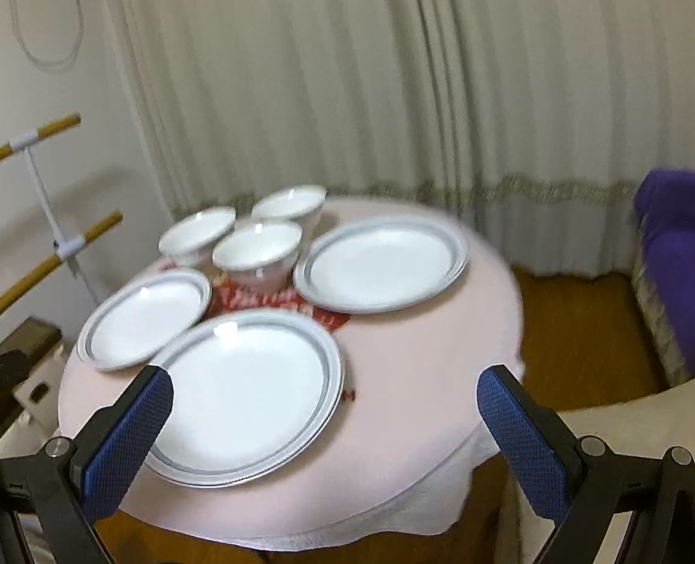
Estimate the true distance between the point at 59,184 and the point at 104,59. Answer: 0.70m
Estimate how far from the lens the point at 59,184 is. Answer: 1.19m
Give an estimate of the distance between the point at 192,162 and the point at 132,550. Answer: 1.56m
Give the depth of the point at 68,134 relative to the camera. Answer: 1.19m
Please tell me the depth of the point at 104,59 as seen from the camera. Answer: 1.29m
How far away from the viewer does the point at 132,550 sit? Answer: 0.73m
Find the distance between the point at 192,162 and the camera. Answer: 1.51m
